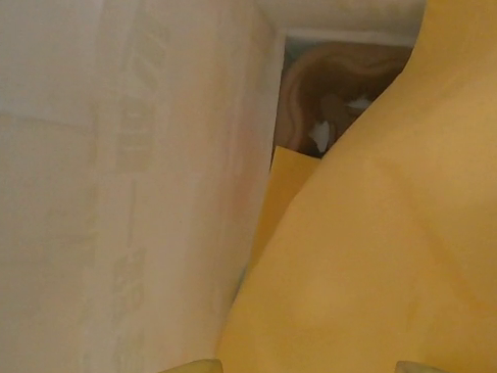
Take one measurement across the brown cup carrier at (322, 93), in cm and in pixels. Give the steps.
Physical size: about 8.2 cm
Opposite edges: (274, 144), (369, 45)
Apparent size = sqrt((369 - 274)^2 + (144 - 45)^2) = 137 px
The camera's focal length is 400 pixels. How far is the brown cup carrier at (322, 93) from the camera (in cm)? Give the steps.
Distance = focal length * physical size / apparent size = 400 * 8.2 / 137 = 23.9 cm
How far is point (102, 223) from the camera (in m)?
0.101
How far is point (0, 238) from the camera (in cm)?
7.2
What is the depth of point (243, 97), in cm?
19.0
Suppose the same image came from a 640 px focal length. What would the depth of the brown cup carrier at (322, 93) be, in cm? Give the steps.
Distance = focal length * physical size / apparent size = 640 * 8.2 / 137 = 38.3 cm
